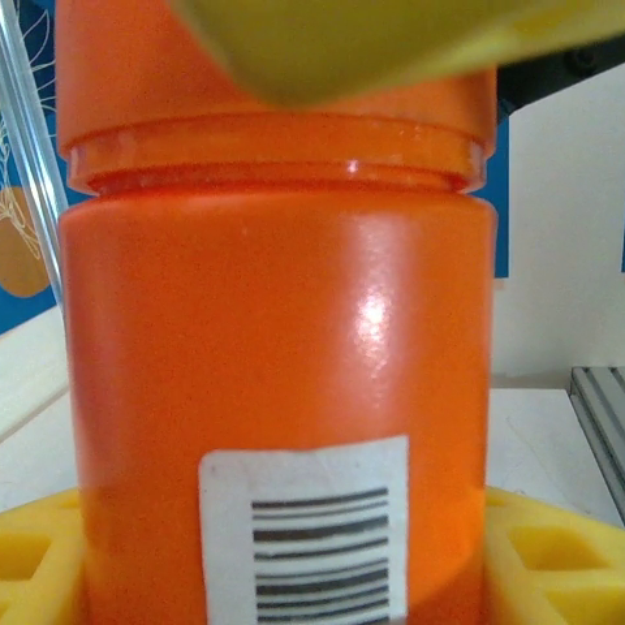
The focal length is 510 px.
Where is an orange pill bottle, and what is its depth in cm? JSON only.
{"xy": [275, 339], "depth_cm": 5.0}
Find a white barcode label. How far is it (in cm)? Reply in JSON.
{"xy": [307, 534], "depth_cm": 5.3}
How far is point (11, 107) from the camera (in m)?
0.724
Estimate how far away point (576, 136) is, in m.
0.561
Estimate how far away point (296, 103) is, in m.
0.050
